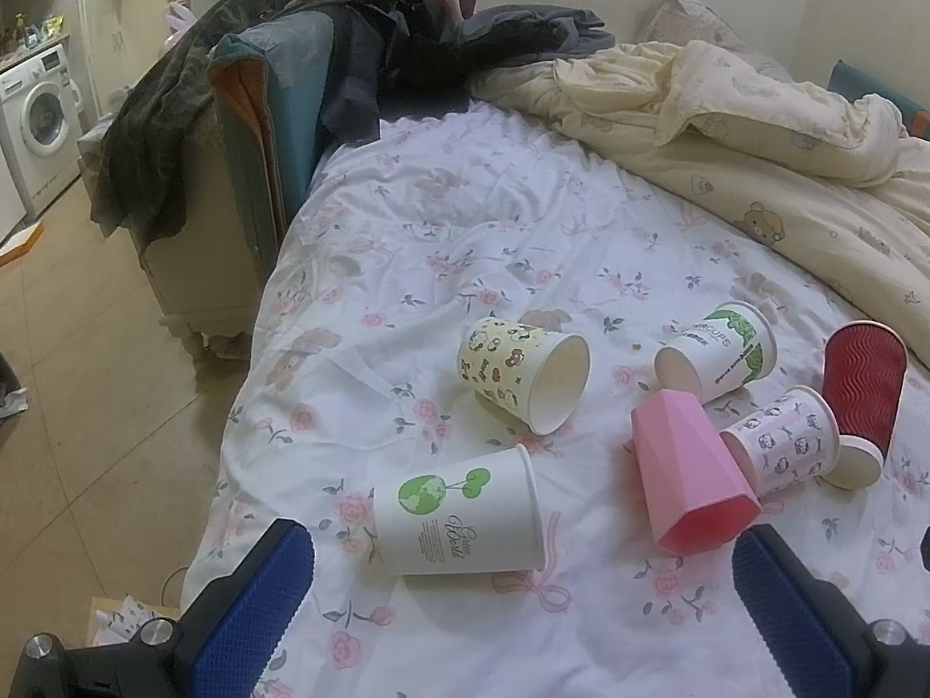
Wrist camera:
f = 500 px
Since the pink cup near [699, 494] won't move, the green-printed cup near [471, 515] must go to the right in the image to meet it.
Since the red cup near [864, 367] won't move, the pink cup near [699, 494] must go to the right in the image to meet it.
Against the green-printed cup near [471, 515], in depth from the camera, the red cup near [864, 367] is farther.
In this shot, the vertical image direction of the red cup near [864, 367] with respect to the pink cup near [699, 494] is up.
